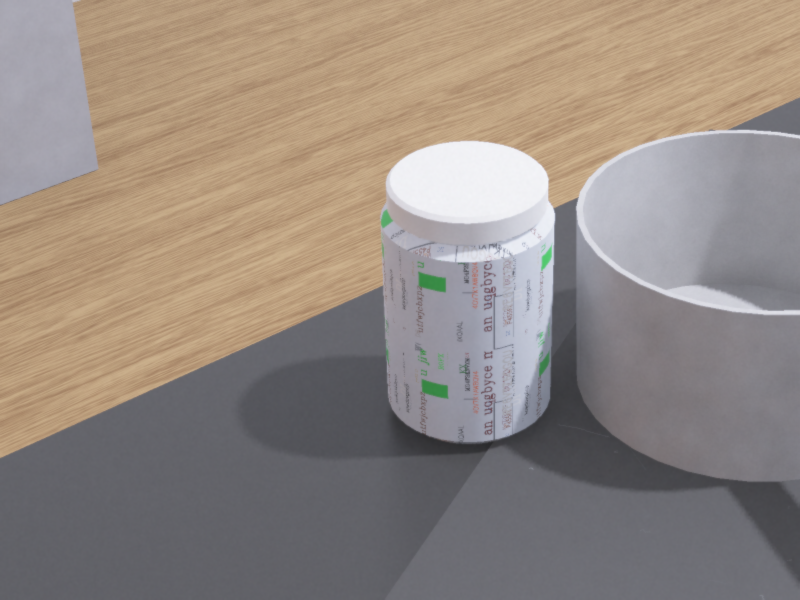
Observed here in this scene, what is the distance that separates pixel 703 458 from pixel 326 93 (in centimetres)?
218.3

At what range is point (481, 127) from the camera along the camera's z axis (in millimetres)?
2733

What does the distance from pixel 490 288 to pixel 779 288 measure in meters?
0.223

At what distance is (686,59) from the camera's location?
2929 mm

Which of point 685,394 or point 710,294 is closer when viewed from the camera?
point 685,394

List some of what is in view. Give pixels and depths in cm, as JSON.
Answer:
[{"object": "jar", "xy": [468, 290], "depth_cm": 71.4}]

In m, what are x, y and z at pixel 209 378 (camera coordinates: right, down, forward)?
(-0.098, 0.040, 0.823)

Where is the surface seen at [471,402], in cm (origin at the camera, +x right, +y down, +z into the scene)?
(3.3, 4.8, 74.8)

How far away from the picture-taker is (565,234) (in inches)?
36.60

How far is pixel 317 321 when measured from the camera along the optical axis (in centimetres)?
86.3

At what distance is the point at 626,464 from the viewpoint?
0.753 metres

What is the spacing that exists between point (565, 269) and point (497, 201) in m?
0.198

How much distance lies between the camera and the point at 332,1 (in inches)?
126.16

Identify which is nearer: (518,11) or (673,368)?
(673,368)

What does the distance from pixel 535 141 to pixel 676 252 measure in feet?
6.050

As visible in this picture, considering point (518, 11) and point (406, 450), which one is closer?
point (406, 450)

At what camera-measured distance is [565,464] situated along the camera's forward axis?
0.755 meters

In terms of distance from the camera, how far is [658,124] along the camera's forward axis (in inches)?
107.12
